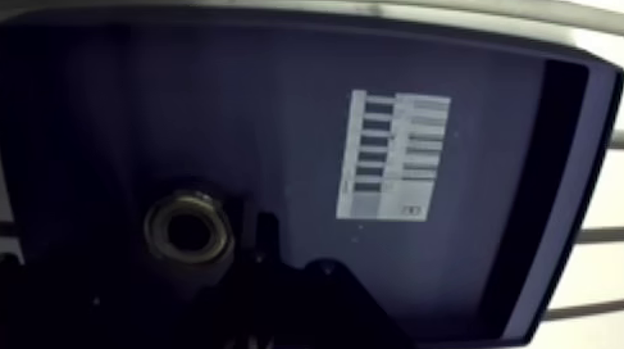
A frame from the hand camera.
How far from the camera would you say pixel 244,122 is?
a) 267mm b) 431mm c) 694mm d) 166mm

d

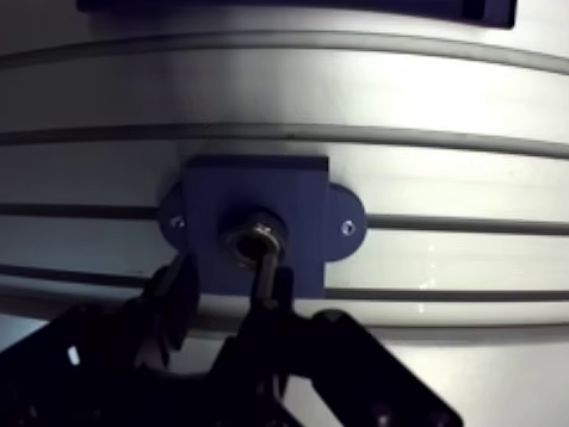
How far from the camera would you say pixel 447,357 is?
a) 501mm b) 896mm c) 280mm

c

